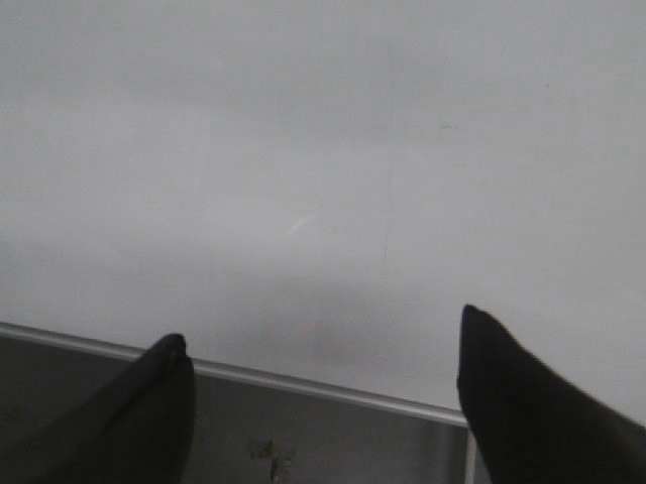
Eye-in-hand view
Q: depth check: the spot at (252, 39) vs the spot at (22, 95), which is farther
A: the spot at (22, 95)
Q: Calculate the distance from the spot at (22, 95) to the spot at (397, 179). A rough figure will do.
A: 24 cm
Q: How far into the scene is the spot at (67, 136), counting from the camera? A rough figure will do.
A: 32 cm
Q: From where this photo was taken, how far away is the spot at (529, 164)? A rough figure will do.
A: 28 cm
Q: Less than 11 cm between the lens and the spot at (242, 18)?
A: no
